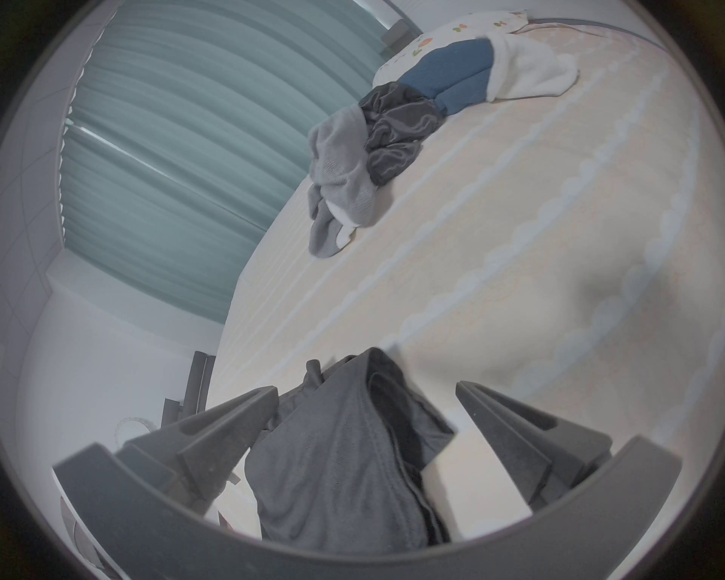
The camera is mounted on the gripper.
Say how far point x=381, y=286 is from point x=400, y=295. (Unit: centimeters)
2.7 cm

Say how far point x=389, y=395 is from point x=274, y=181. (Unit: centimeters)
156.1 cm

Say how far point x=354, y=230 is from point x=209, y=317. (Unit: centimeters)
272.7 cm

